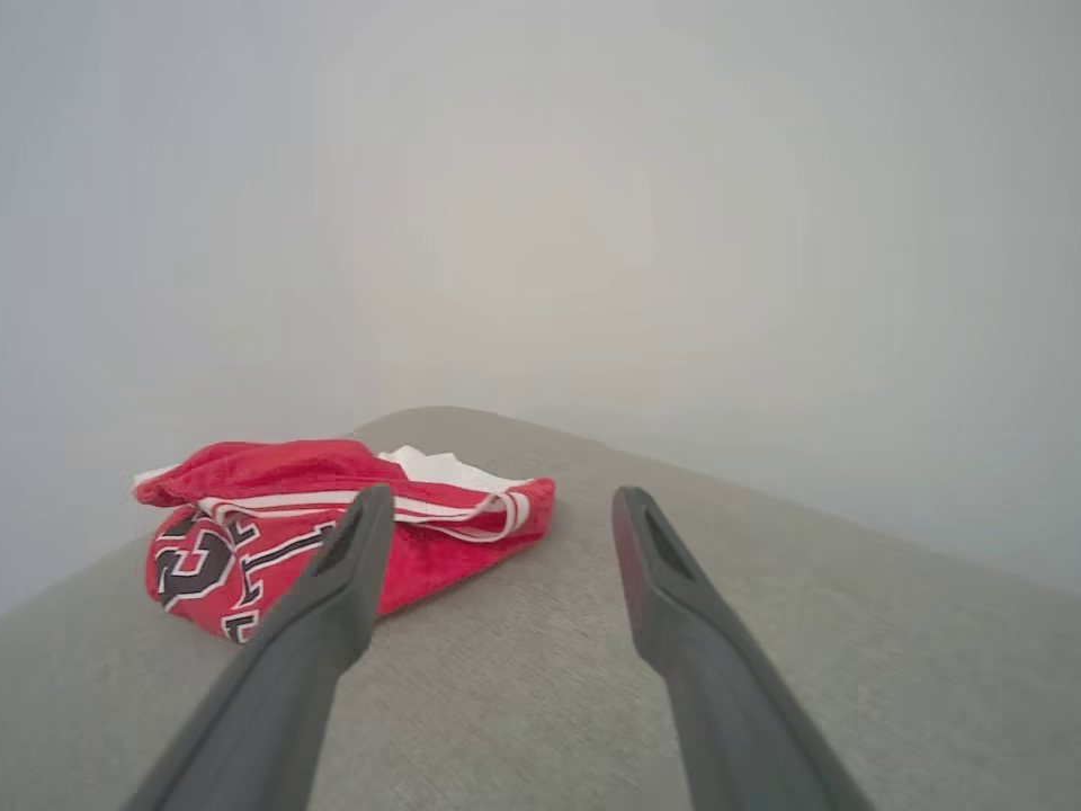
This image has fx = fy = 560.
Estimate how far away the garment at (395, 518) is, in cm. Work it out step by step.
Real span ≈ 24.5 cm
Endpoints: (149, 554), (553, 496)
Apparent span = √((553 − 149)² + (554 − 496)²) = 408 px
Distance from the camera = focal length × real span ÷ apparent span = 560 × 24.5 ÷ 408 = 33.6 cm
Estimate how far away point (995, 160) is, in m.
0.340
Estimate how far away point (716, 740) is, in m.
0.065
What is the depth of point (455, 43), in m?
0.548
